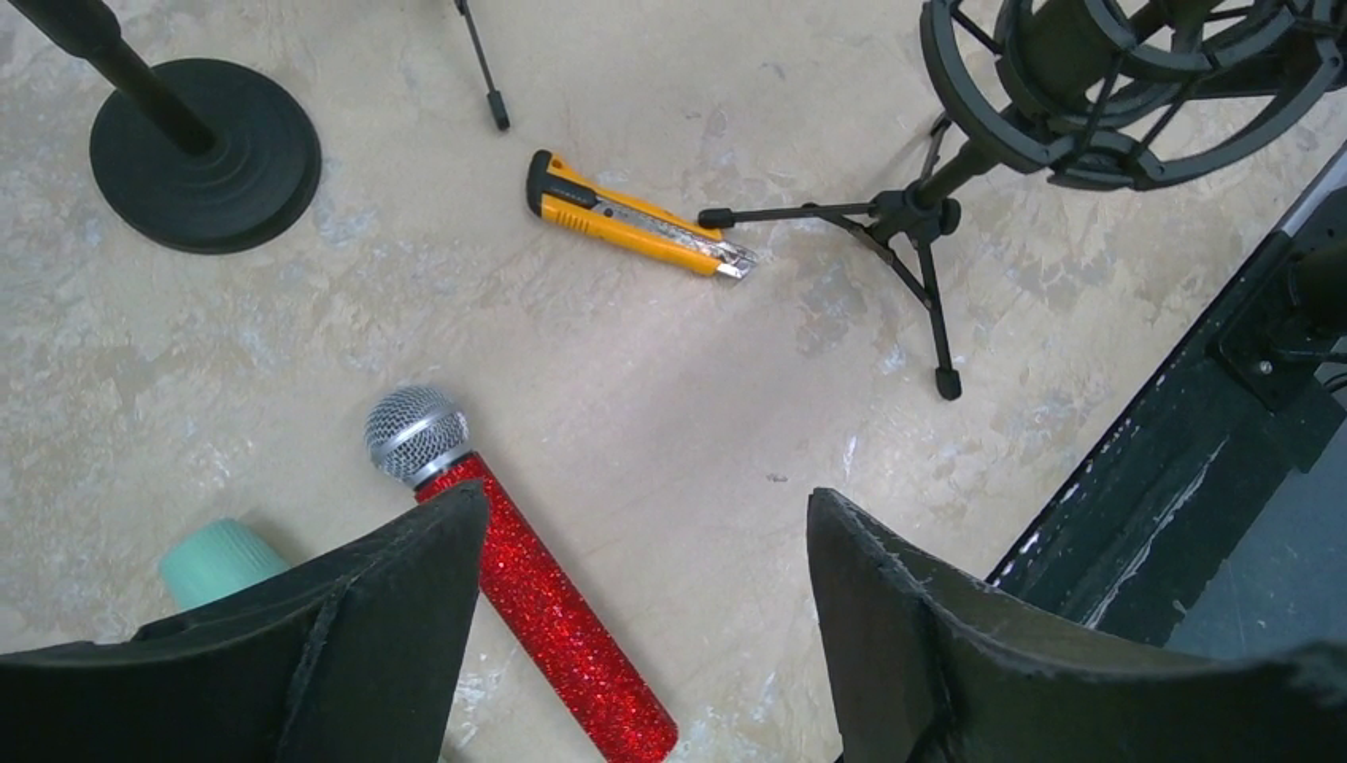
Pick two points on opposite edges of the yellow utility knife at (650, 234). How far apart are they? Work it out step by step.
Physical span: about 13.9 cm
Edge pixels: (527, 176), (742, 277)
Span in the image = sqrt((742 - 527)^2 + (277 - 176)^2) = 238 px
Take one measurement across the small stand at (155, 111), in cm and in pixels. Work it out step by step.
Physical span: about 8.9 cm
Edge pixels: (113, 207), (179, 60)
Span in the image = sqrt((179 - 113)^2 + (207 - 60)^2) = 161 px
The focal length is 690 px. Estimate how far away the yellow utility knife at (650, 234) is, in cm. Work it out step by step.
Distance from the camera = focal length * physical span / span in the image = 690 * 13.9 / 238 = 40.3 cm
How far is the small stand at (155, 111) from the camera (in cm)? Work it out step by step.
Distance from the camera = focal length * physical span / span in the image = 690 * 8.9 / 161 = 38.1 cm
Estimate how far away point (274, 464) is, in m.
0.361
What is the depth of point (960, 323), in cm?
45.5
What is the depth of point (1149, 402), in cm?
47.2
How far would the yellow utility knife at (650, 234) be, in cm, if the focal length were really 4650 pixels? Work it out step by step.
Distance from the camera = focal length * physical span / span in the image = 4650 * 13.9 / 238 = 271.6 cm
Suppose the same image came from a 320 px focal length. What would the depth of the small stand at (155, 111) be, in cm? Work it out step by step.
Distance from the camera = focal length * physical span / span in the image = 320 * 8.9 / 161 = 17.7 cm
